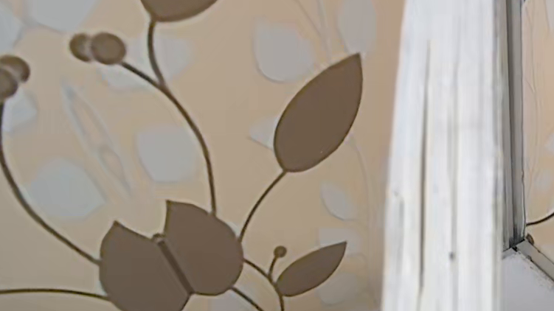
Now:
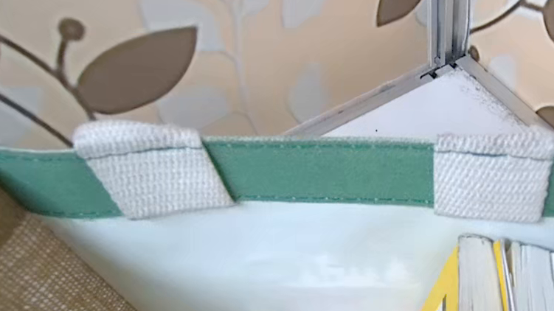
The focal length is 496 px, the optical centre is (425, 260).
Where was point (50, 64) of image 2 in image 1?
[265, 271]
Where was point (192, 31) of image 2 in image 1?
[343, 244]
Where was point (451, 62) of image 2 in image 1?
[513, 246]
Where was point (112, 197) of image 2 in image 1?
out of view
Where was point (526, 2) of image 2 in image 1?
out of view
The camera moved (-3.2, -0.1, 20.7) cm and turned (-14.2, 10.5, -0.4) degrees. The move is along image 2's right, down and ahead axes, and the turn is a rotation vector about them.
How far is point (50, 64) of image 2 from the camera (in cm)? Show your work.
Same point in image 1: (265, 271)
Lens distortion: small, but non-square pixels can throw off triangulation
Depth by eye ≈ 40.0 cm
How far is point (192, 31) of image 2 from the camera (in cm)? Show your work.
Same point in image 1: (343, 244)
Lens distortion: small, but non-square pixels can throw off triangulation
Depth by eye ≈ 44.7 cm
